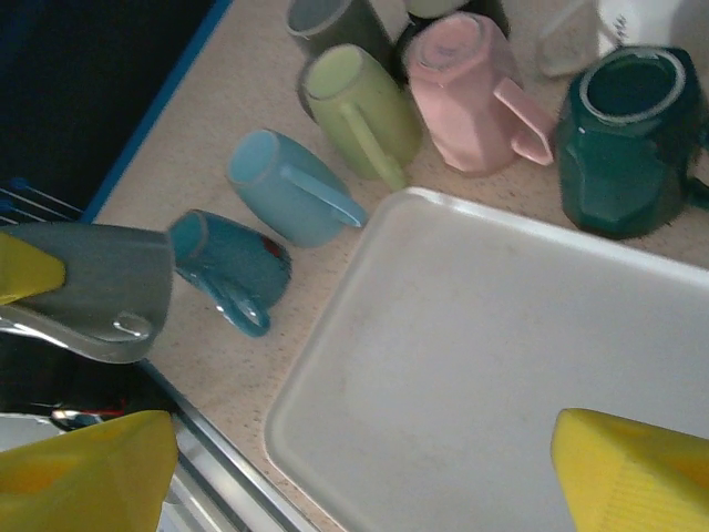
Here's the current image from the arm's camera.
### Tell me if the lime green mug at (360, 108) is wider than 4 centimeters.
Yes

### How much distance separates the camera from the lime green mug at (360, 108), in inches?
About 13.8 inches.

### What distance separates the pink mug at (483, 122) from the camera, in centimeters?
The camera is 31.7 centimeters from the pink mug at (483, 122).

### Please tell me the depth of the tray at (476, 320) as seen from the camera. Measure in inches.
13.1 inches from the camera.

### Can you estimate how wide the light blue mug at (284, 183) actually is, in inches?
Around 2.9 inches across.

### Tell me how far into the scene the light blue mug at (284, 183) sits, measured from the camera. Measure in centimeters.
The depth is 35.9 centimeters.

